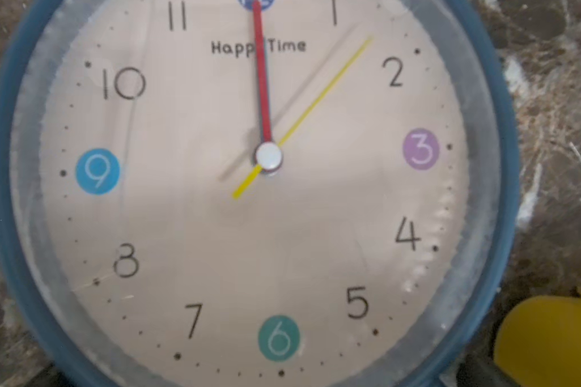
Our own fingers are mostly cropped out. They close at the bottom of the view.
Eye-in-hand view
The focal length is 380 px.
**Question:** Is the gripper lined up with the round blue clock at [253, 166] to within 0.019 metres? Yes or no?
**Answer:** No

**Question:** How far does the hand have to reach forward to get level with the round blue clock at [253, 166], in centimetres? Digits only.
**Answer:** 2.2

